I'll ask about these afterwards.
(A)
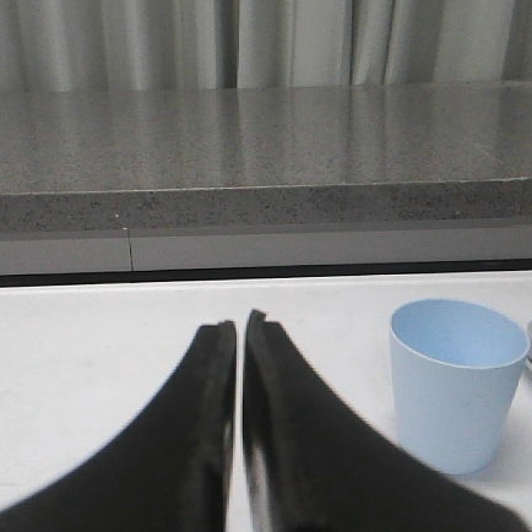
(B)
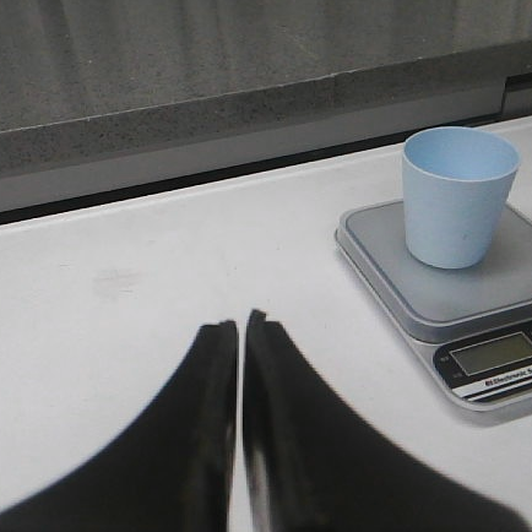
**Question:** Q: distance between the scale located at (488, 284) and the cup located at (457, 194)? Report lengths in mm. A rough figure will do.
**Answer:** The scale located at (488, 284) and the cup located at (457, 194) are 78 millimetres apart.

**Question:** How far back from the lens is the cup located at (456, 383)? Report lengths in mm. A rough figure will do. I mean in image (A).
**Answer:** The cup located at (456, 383) has a depth from the camera of 320 millimetres.

